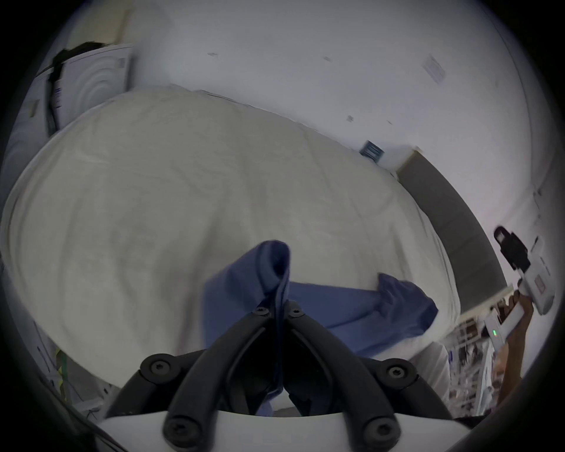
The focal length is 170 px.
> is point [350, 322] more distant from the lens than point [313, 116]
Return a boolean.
false
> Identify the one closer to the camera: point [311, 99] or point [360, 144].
point [311, 99]
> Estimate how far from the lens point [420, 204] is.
85.0 centimeters
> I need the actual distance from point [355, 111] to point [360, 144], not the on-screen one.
26.0 centimeters
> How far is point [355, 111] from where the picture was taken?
87.7 centimeters
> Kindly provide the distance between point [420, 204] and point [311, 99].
97.1 centimeters
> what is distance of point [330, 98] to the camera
82.6 centimeters
